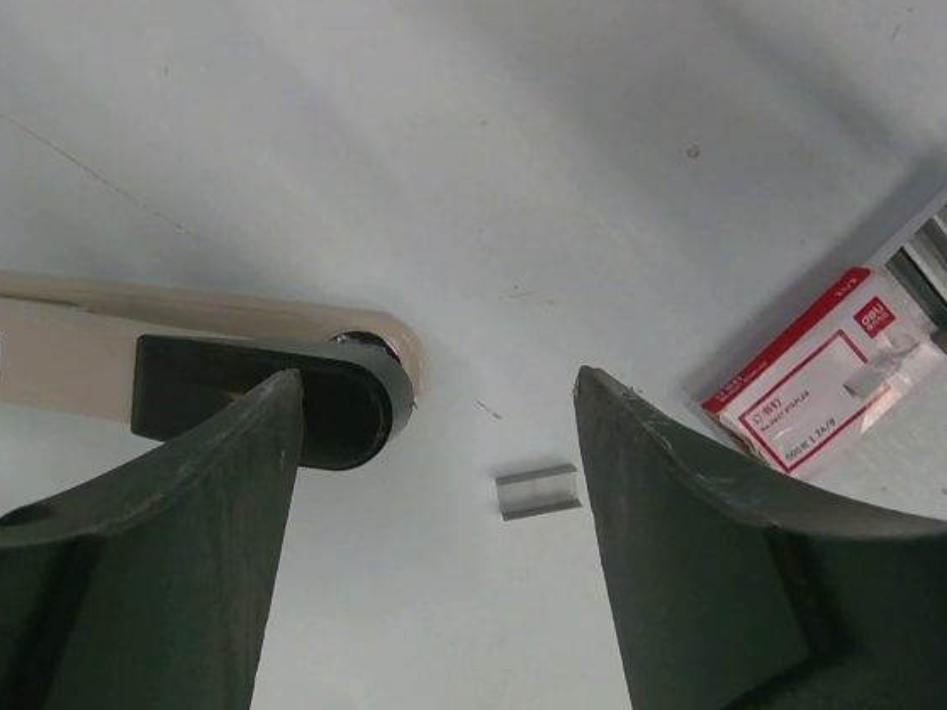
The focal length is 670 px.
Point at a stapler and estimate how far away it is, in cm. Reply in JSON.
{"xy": [107, 362], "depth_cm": 16.3}
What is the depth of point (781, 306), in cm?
21.7
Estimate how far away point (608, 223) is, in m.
0.211
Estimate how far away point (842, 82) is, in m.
0.209
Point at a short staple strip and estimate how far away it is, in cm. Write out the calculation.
Location: (538, 491)
Endpoints: (498, 498), (575, 484)
Size in the image = √((575 − 498)² + (498 − 484)²) = 78 px
Physical size ≈ 2.6 cm
Depth = focal length × physical size ÷ size in the image = 670 × 2.6 ÷ 78 = 22.3 cm
